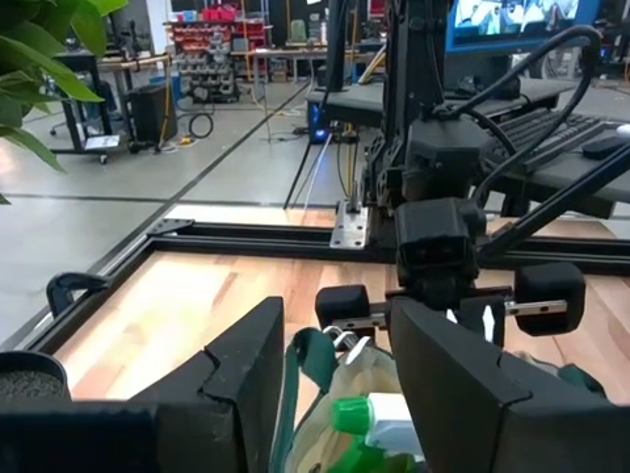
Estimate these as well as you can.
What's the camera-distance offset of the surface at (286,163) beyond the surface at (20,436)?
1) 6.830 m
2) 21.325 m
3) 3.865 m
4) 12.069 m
3)
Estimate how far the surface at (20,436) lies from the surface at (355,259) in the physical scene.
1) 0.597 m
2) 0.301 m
1)
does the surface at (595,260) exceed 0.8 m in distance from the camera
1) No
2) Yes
1)
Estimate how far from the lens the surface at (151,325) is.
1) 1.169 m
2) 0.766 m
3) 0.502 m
3)
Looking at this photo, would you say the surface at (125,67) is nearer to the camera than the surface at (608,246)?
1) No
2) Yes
1)
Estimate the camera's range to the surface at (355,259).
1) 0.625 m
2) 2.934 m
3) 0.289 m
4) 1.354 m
1)
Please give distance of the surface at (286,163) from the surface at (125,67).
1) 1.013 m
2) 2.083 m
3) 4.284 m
2)
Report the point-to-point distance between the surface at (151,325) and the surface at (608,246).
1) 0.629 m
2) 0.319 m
1)
